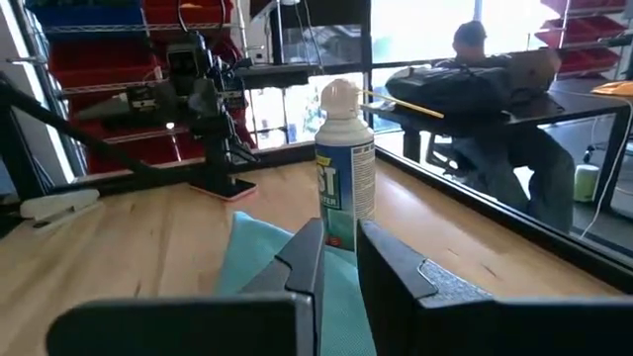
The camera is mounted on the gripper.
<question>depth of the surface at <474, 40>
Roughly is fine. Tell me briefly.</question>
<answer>The surface at <474, 40> sits about 6 ft away.</answer>
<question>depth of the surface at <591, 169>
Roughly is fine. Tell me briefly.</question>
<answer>The surface at <591, 169> sits about 7 ft away.</answer>
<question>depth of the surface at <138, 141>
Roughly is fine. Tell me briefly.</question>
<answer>The surface at <138, 141> sits about 7 ft away.</answer>
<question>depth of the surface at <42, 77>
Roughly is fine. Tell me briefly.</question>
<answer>The surface at <42, 77> sits about 7 ft away.</answer>
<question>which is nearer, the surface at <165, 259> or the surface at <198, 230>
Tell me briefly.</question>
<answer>Closer: the surface at <165, 259></answer>
